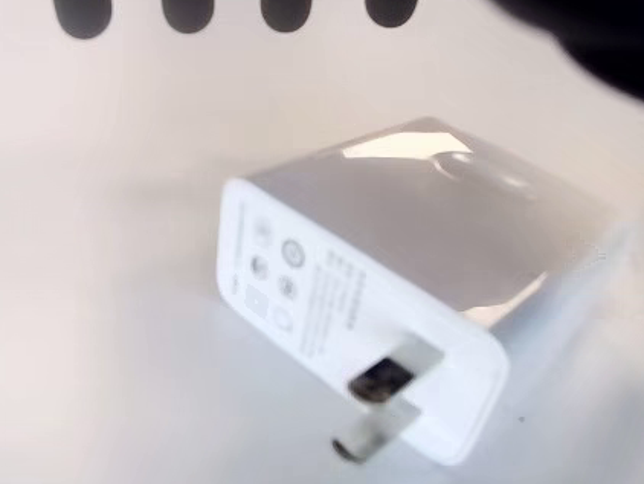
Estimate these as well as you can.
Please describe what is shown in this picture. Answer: The picture shows a somewhat blurry close-up of a white power charger with two metal prongs lying on a pale surface, with dark shapes along the top edge.
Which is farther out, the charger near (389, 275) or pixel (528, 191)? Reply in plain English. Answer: Pixel (528, 191) is farther.
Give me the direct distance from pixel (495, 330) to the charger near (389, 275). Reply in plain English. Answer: ~1.7 cm
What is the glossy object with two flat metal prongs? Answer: It is a white plug-in power charger.
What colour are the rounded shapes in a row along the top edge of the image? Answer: Black
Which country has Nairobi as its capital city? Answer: Kenya
